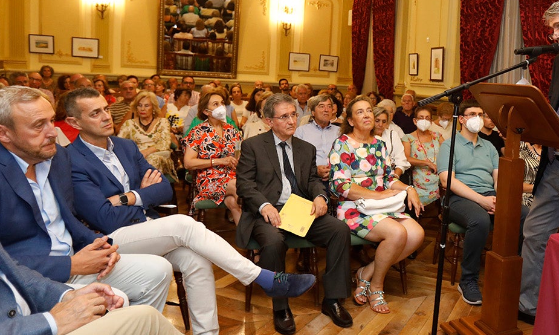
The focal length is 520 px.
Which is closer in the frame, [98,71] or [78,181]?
[78,181]

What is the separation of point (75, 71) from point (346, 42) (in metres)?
5.48

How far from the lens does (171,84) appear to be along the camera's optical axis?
948 centimetres

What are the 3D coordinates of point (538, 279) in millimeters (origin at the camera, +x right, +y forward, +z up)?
(1470, 2880, -637)

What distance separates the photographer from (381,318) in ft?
10.5

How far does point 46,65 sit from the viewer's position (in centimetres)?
922

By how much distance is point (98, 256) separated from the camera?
2.16 meters

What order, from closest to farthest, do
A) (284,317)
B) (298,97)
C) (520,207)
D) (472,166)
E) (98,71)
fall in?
(520,207), (284,317), (472,166), (298,97), (98,71)

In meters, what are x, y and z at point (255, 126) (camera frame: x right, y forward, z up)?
(-0.26, 5.78, 0.46)

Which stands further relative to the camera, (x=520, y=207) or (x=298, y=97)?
(x=298, y=97)

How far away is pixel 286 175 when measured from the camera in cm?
354

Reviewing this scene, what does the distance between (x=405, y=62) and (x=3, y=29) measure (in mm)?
6956

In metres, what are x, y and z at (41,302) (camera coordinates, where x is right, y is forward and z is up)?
(-0.82, 1.81, -0.47)

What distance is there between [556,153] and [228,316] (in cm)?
212

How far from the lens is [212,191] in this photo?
13.6 ft

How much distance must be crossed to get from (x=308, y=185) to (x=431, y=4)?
5.45 m

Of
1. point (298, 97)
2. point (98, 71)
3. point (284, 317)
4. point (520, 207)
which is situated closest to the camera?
point (520, 207)

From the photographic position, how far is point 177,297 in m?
3.30

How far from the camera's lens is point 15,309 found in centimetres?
158

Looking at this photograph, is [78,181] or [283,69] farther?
[283,69]

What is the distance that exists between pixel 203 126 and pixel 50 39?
6410 millimetres

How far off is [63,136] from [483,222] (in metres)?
3.23

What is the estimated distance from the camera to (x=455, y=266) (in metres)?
3.79
